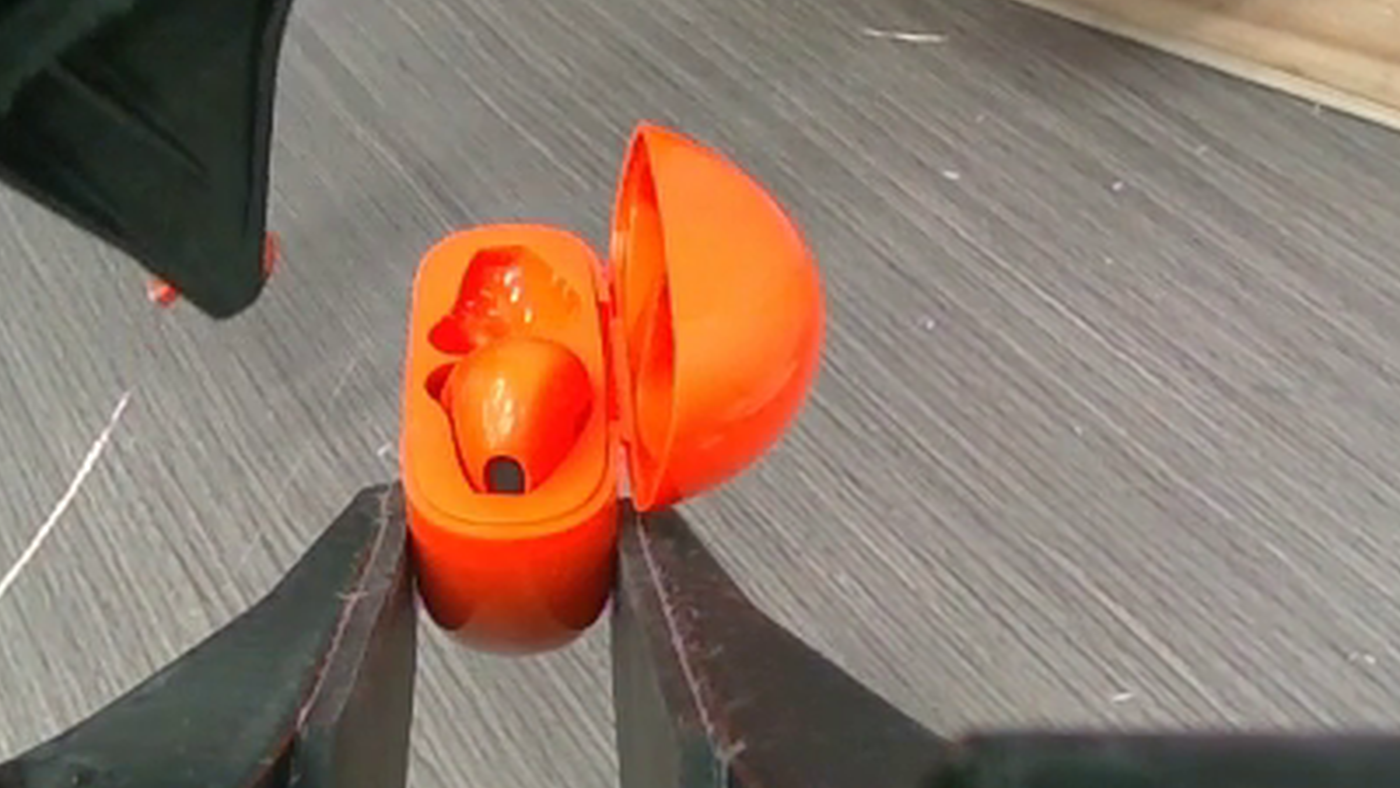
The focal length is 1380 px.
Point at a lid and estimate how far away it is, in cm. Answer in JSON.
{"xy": [712, 274], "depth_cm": 12.1}
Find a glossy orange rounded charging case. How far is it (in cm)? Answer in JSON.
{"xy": [572, 386], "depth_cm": 12.7}
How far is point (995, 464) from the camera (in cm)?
30.9
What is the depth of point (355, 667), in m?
0.097
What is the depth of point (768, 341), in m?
0.121
